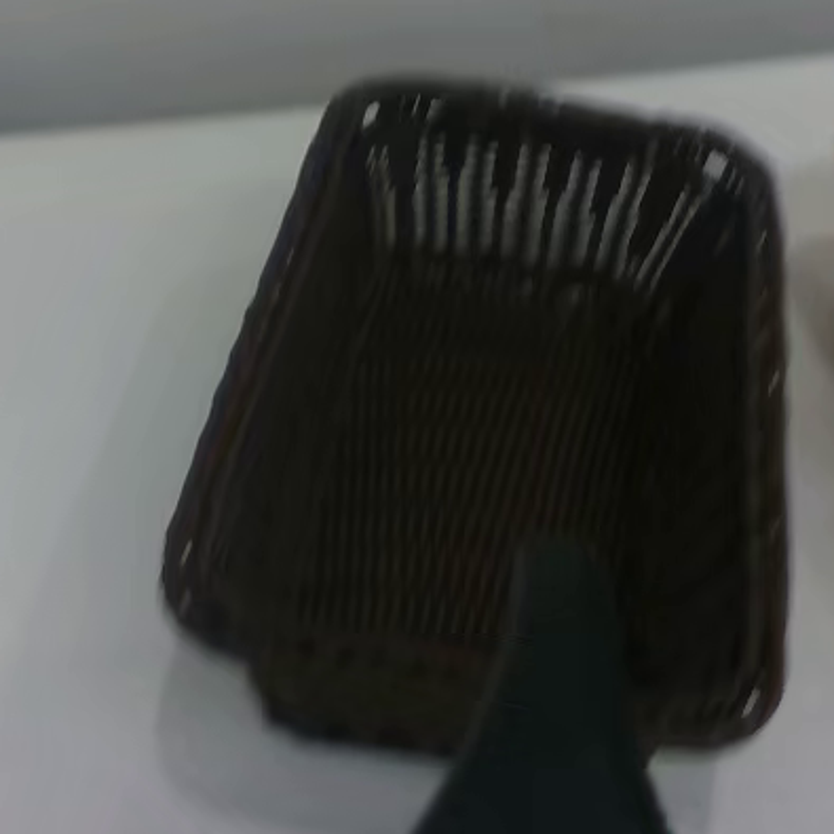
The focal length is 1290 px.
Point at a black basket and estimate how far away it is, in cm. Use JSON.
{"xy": [512, 334], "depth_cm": 66.6}
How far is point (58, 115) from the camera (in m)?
0.89
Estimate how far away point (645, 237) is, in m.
0.67
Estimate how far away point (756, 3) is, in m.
0.92
